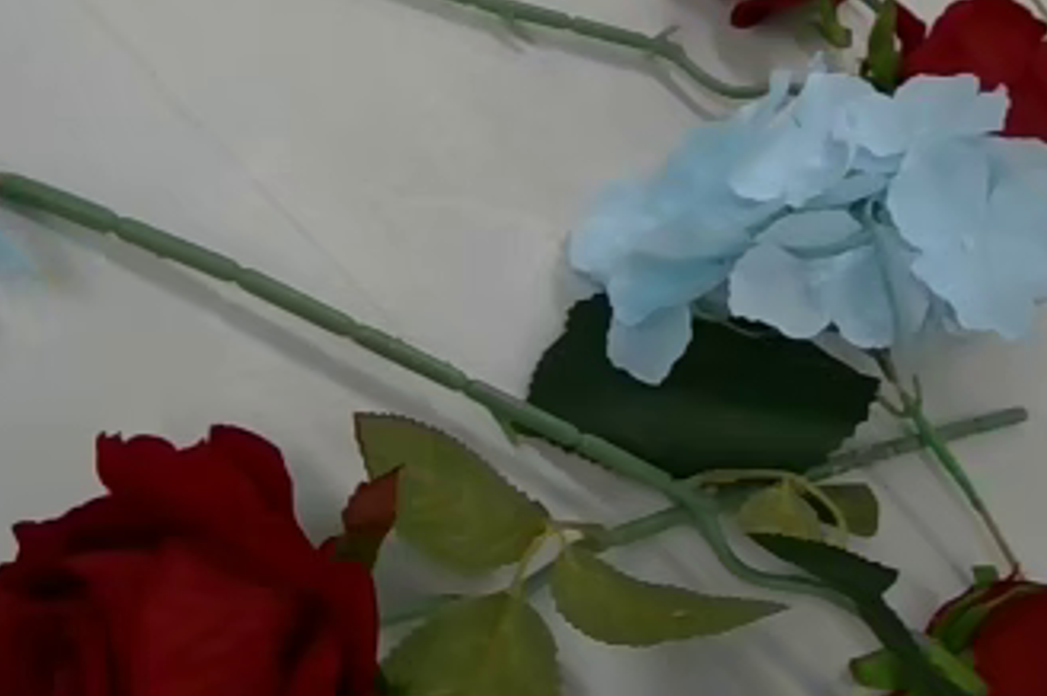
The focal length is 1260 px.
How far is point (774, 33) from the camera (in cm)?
48.1
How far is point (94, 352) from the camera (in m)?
0.299
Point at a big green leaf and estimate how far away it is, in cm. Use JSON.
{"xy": [448, 502], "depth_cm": 30.0}
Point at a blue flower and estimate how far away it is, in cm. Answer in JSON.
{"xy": [831, 202], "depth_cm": 34.2}
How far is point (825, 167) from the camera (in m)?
0.346
